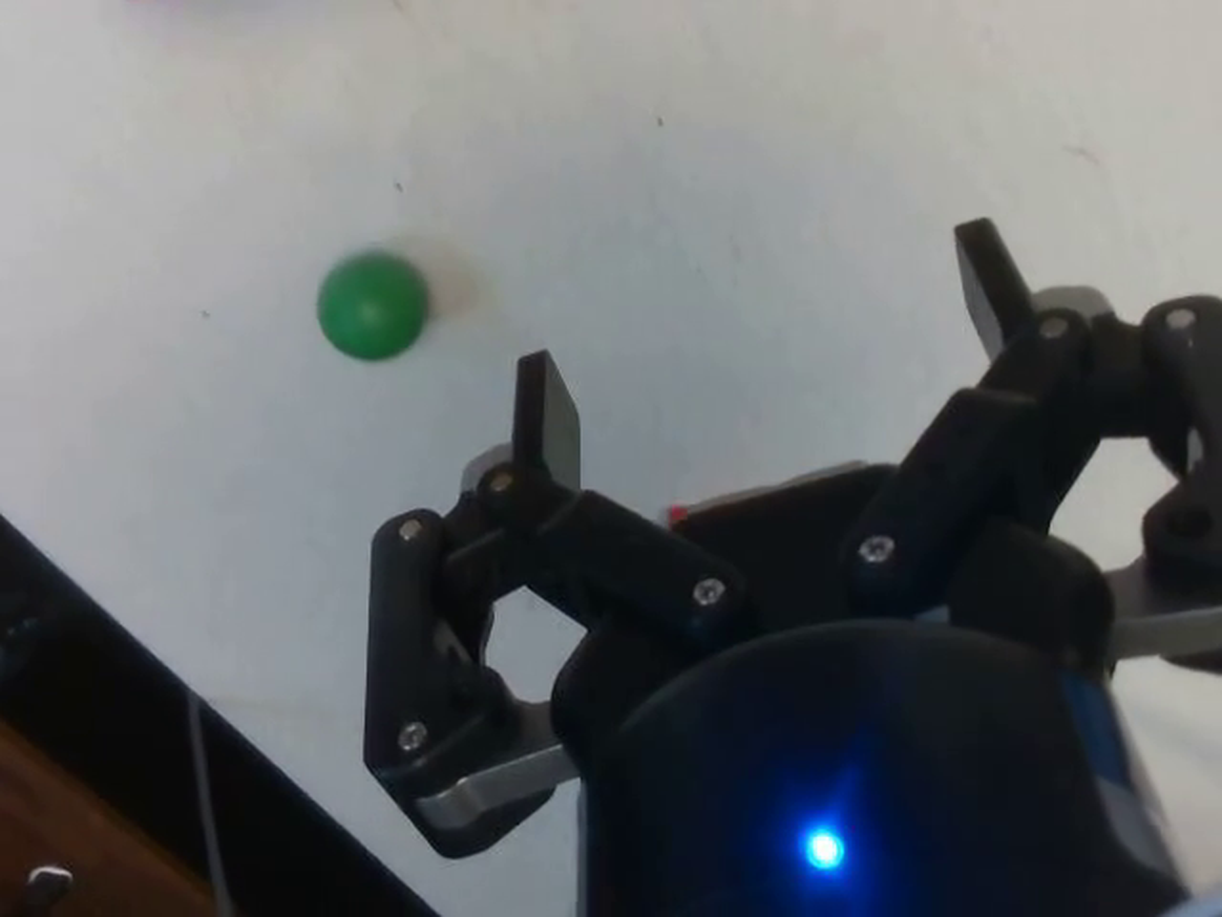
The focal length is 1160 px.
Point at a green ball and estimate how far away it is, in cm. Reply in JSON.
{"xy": [371, 297], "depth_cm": 45.0}
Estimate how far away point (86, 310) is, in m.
0.508
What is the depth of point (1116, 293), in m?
0.468
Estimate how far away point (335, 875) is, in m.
0.849
